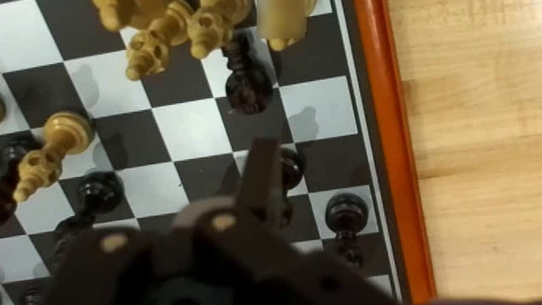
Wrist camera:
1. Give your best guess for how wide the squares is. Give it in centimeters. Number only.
4.0
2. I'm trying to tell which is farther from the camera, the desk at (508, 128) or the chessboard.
desk
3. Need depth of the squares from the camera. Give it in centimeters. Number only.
36.9
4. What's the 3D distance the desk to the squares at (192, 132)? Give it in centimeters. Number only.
19.9
